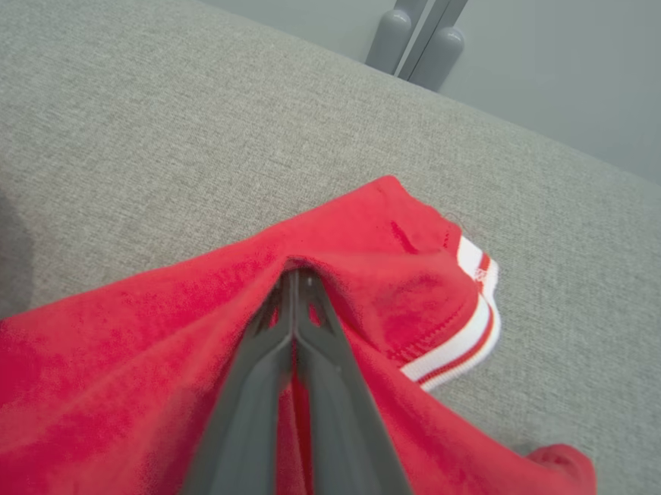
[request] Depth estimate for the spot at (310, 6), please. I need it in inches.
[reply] 19.0
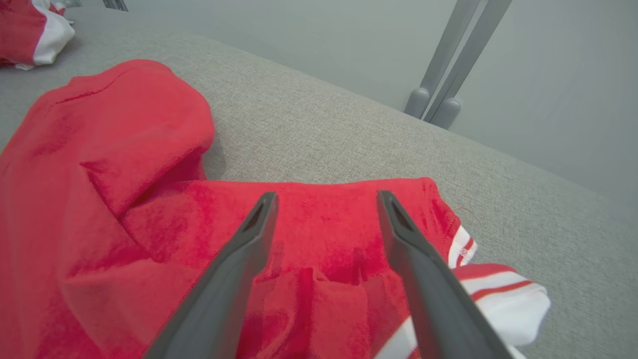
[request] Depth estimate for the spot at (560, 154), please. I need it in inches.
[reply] 19.1
